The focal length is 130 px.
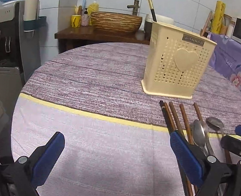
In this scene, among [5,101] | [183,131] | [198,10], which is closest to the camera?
[183,131]

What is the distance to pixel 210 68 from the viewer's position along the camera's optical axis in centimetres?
52.6

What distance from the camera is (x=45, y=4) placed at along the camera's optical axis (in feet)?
2.065

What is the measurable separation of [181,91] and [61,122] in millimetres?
264

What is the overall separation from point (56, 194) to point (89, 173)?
0.052m

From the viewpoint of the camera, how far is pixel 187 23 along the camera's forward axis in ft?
3.485

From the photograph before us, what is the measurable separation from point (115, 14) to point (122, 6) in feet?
1.461

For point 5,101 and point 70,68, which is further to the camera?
point 5,101

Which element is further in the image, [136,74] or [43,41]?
[43,41]

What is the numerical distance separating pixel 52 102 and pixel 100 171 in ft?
0.513

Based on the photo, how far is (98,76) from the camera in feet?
1.070

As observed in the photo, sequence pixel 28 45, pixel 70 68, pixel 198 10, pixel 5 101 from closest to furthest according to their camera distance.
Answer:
pixel 70 68 < pixel 28 45 < pixel 5 101 < pixel 198 10

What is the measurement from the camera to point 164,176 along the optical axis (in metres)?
0.148

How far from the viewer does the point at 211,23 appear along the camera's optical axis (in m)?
0.950

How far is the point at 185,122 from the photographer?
0.765 feet

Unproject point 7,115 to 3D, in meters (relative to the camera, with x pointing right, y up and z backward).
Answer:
(-1.017, -0.166, -0.858)

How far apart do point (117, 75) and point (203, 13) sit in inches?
53.80

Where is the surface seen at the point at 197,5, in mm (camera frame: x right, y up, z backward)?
(799, 936, -925)

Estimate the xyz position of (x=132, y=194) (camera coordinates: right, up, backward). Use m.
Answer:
(0.015, -0.115, -0.126)

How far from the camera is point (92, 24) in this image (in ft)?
2.647

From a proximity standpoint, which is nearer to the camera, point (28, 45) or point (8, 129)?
point (28, 45)

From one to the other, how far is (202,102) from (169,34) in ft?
0.674

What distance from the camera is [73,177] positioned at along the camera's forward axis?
0.133m
